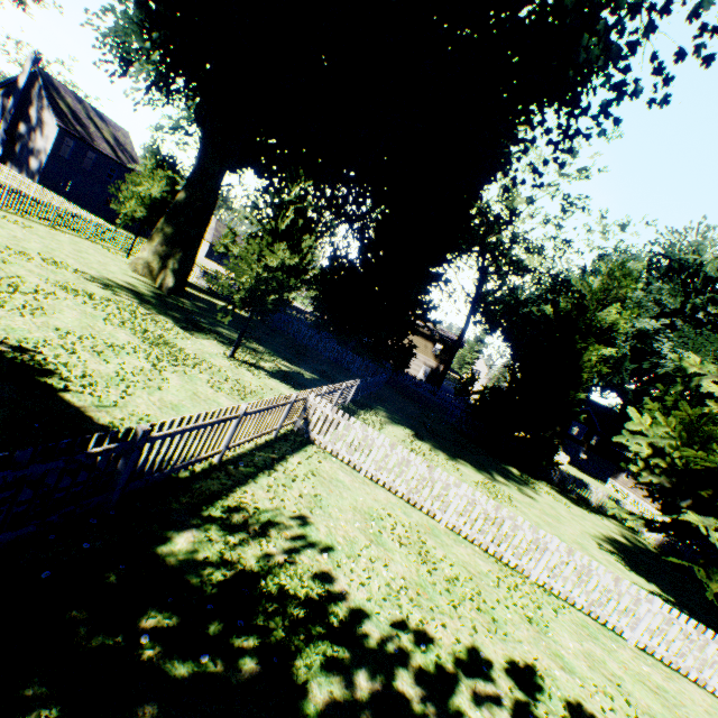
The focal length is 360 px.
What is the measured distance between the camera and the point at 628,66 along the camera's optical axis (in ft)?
40.4

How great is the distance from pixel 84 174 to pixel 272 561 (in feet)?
171

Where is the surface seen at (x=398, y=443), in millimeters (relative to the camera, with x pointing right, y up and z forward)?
(1677, -3567, 15117)

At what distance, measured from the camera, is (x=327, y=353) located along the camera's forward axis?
90.8 feet

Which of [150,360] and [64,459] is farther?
[150,360]

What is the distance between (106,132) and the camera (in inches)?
1693

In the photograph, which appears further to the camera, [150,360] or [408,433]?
[408,433]

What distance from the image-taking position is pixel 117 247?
27641mm

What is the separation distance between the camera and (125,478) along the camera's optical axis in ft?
15.6

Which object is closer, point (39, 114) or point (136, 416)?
point (136, 416)

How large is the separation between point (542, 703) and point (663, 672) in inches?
208

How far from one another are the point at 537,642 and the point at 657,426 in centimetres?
930

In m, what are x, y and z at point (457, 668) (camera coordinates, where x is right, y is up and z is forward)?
(1.45, -4.55, 5.29)

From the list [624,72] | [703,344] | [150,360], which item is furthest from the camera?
[703,344]

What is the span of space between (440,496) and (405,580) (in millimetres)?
3288

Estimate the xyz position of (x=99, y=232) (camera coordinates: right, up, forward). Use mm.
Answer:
(-18244, 8866, 25219)

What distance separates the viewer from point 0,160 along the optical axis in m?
37.9

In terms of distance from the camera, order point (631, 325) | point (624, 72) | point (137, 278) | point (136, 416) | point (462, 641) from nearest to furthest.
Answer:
1. point (462, 641)
2. point (136, 416)
3. point (624, 72)
4. point (137, 278)
5. point (631, 325)

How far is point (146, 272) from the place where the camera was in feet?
70.3

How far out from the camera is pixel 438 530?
927cm

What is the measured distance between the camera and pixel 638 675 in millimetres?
7516

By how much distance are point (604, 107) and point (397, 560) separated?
16.6 m

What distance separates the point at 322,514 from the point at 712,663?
968cm
